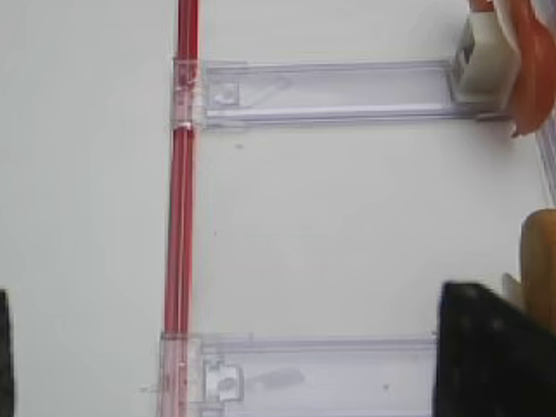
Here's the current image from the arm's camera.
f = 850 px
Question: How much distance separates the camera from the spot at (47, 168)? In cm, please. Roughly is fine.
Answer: About 38 cm from the camera.

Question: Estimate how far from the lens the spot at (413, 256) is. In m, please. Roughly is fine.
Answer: I'd estimate 0.36 m.

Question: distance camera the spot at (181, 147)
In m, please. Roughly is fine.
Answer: Maybe 0.39 m.

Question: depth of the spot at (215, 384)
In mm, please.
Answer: 335 mm or so.

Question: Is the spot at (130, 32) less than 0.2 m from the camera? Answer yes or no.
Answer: No.

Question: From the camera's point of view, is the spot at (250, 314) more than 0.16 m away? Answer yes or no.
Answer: Yes.

